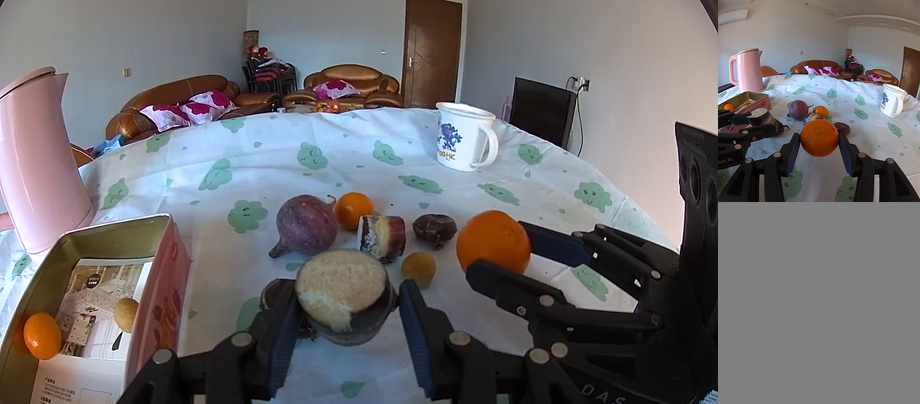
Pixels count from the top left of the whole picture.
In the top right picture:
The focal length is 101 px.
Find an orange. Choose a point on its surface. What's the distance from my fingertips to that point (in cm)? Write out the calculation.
Where the fingertips would meet: at (819, 137), depth: about 12.9 cm
Orange: at (819, 137), depth: about 10.3 cm
Forward = object depth - fingertip depth = 10.3 - 12.9 = -2.6 cm
Right of the fingertips: about 0.0 cm
Down from the fingertips: about -0.7 cm
Total distance = sqrt(forward^2 + right^2 + down^2) = sqrt((-2.6)^2 + 0.0^2 + (-0.7)^2) = 2.7 cm
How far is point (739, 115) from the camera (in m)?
0.12
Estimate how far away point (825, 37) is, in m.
2.98
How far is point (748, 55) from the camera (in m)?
0.33
